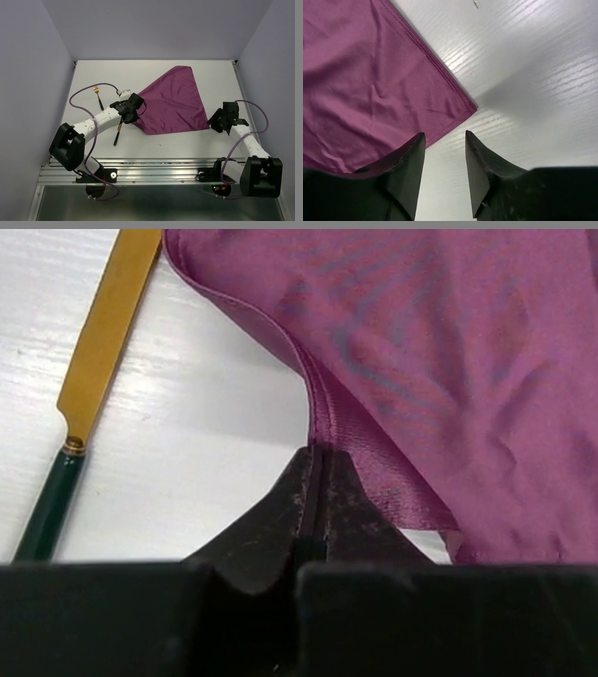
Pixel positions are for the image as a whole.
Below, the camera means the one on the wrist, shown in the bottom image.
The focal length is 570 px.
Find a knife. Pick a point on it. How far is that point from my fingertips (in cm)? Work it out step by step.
Where the fingertips would meet: pixel (324, 459), depth ≈ 14.9 cm
Knife: pixel (112, 319), depth ≈ 20.0 cm
Ahead = object depth - fingertip depth = 20.0 - 14.9 = 5.1 cm
Right of the fingertips ≈ -7.7 cm
Down from the fingertips ≈ -4.4 cm
Straight-line distance = √(ahead² + right² + down²) = √(5.1² + (-7.7)² + (-4.4)²) = 10.2 cm
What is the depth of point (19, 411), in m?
0.208
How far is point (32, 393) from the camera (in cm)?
20.6
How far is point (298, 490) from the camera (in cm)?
11.0
